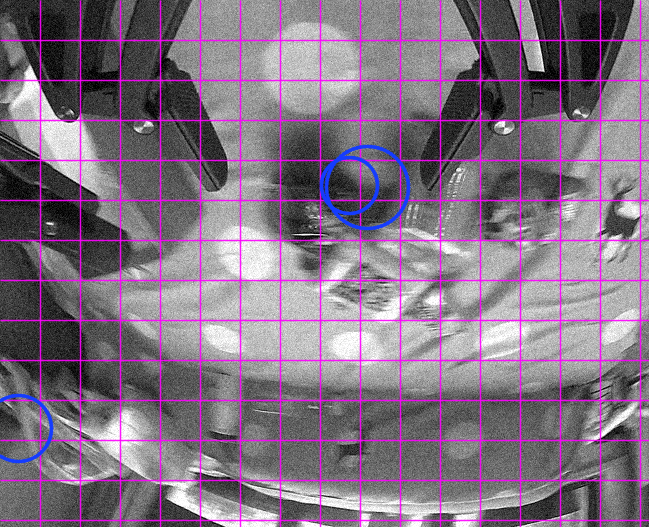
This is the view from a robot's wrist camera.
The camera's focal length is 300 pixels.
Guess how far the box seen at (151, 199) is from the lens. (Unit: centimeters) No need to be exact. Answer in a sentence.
Seen from the camera, the box seen at (151, 199) lies at a depth of 21 centimeters.

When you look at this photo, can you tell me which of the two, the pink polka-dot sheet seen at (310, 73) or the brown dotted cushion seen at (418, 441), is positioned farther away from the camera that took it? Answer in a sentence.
Of the pink polka-dot sheet seen at (310, 73) and the brown dotted cushion seen at (418, 441), the camera is farther from the brown dotted cushion.

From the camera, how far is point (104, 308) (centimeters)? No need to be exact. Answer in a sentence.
In camera coordinates, point (104, 308) has a depth of 50 centimeters.

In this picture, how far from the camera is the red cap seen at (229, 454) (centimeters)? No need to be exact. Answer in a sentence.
The estimated depth of the red cap seen at (229, 454) from the camera is 47 centimeters.

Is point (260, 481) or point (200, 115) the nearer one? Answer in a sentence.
When point (260, 481) and point (200, 115) are compared by distance to the camera, the closer is point (200, 115).

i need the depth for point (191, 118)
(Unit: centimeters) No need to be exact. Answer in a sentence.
From the lens, point (191, 118) is about 8 centimeters away.

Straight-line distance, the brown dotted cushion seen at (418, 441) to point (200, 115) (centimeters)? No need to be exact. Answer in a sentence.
The real-world distance between the brown dotted cushion seen at (418, 441) and point (200, 115) is approximately 55 centimeters.

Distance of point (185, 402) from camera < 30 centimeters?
No

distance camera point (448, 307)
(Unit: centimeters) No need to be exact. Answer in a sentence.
The depth of point (448, 307) is 24 centimeters.

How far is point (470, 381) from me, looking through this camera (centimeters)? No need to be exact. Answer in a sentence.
Seen from the camera, point (470, 381) lies at a depth of 39 centimeters.

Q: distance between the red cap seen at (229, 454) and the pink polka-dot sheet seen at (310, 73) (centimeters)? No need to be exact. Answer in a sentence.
The 3D distance between the red cap seen at (229, 454) and the pink polka-dot sheet seen at (310, 73) comes to 61 centimeters.

